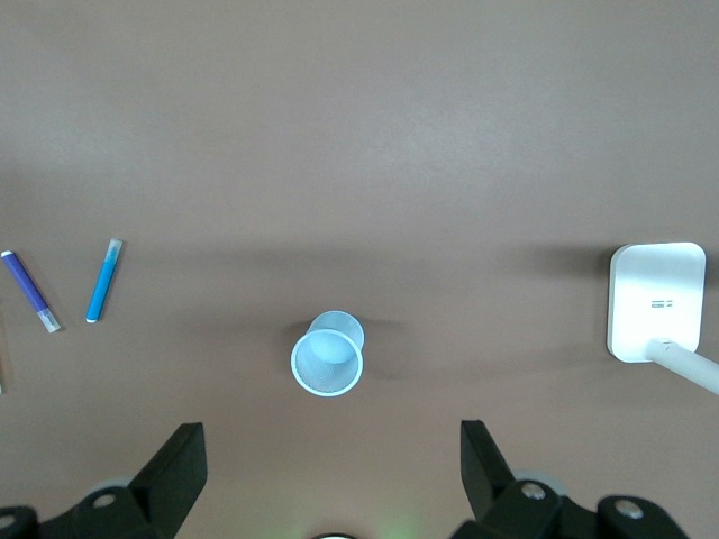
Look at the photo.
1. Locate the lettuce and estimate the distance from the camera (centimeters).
I can't spot any lettuce.
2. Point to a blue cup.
<328, 354>
